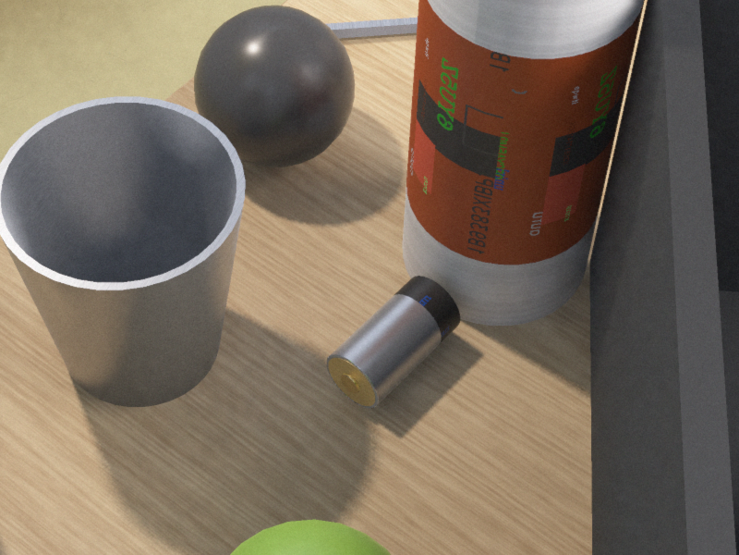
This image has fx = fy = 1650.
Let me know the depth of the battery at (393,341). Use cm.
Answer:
61.9 cm
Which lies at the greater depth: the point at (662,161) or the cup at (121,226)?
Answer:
the cup at (121,226)
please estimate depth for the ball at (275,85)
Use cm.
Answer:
65.1 cm
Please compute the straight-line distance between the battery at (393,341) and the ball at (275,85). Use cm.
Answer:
11.4 cm
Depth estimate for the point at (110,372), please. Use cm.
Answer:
60.3 cm
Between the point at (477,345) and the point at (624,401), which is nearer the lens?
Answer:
the point at (624,401)
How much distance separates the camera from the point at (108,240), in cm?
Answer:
64.1 cm
